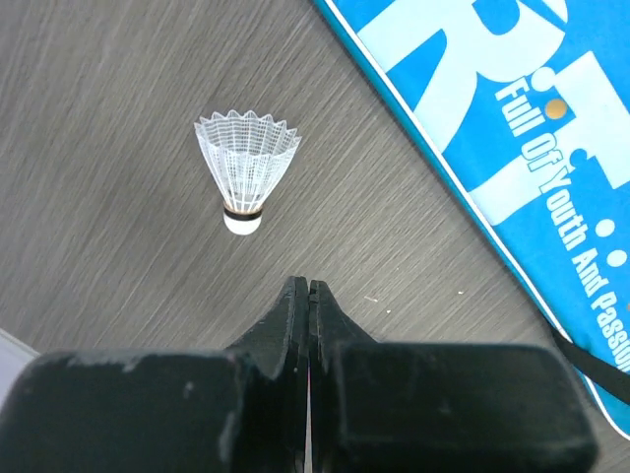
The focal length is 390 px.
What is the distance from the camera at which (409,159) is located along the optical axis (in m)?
0.261

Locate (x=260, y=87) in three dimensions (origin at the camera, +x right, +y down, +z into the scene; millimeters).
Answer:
(-37, -99, 253)

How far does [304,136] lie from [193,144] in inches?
3.11

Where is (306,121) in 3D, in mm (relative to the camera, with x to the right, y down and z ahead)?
(-6, -78, 259)

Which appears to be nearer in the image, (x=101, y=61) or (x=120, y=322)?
(x=101, y=61)

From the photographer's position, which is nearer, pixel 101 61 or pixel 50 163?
pixel 101 61

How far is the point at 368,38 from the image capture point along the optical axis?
0.219 m

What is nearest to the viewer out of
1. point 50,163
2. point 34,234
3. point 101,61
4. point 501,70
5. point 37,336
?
point 501,70

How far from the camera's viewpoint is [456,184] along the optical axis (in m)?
0.240

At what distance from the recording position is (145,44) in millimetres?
250

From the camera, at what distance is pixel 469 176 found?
0.780 ft

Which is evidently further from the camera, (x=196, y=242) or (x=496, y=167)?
(x=196, y=242)

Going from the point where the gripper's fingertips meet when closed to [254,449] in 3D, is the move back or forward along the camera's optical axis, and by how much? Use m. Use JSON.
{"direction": "back", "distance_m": 0.108}

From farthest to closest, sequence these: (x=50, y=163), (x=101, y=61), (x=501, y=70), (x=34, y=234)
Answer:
1. (x=34, y=234)
2. (x=50, y=163)
3. (x=101, y=61)
4. (x=501, y=70)

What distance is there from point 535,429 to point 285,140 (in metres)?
0.248

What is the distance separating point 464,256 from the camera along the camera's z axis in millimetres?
282

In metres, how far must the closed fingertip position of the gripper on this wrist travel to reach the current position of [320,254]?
0.143

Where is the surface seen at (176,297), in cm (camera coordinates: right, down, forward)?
(-11.4, 4.8, 31.6)

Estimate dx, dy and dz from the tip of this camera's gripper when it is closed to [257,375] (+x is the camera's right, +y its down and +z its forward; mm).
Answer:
(-3, -4, -109)

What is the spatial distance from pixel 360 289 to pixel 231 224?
0.109 metres

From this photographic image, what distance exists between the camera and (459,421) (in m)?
0.031

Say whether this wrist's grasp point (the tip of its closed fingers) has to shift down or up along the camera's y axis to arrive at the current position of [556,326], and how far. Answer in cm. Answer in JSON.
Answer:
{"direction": "down", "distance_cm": 4.4}

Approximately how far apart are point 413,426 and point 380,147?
9.63 inches

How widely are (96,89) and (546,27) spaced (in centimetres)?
28.4

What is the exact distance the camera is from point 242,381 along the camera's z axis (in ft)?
0.111

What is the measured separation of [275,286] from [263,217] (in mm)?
57

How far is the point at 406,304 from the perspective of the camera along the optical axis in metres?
0.300
